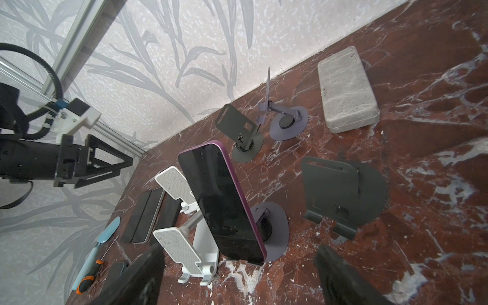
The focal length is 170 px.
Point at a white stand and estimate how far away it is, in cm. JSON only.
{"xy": [197, 256], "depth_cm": 25.2}
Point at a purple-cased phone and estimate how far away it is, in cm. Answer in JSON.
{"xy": [217, 143], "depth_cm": 17.0}
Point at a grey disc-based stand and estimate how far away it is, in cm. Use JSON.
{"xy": [344, 186], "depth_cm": 17.5}
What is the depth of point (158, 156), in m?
0.698
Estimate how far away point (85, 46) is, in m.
0.526
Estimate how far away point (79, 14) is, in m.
0.430
